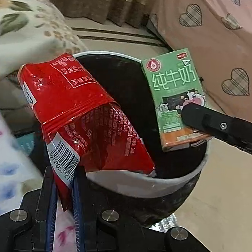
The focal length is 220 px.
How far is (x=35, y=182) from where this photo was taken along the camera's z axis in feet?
0.575

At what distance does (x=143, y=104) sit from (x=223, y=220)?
2.678 ft

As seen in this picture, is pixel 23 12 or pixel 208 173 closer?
pixel 23 12

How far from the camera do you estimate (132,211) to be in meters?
0.203

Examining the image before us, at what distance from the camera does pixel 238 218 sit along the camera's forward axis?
3.049 ft

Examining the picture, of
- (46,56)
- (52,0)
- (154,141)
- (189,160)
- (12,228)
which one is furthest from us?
(52,0)

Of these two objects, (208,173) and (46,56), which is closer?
(46,56)

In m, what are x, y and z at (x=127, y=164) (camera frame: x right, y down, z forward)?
(0.001, 0.021, 0.128)

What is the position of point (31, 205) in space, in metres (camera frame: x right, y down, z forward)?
(-0.036, 0.033, 0.081)

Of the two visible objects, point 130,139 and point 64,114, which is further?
point 130,139

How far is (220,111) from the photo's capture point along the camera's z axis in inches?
58.30

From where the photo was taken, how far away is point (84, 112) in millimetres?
102

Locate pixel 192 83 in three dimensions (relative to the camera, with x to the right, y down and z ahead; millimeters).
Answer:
(59, -35, 188)

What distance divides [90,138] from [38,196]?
0.125 ft

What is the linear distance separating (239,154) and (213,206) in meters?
0.484

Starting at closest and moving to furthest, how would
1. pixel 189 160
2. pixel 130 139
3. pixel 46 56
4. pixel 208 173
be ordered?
pixel 130 139
pixel 189 160
pixel 46 56
pixel 208 173

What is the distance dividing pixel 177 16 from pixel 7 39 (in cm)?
153.3

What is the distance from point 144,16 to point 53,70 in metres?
1.954

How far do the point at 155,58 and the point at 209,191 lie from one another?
2.982ft

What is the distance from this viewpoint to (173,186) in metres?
0.200

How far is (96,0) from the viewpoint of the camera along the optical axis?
59.97 inches

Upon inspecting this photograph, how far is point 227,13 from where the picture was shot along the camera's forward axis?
1.281 meters

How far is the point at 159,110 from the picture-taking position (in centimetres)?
19.2
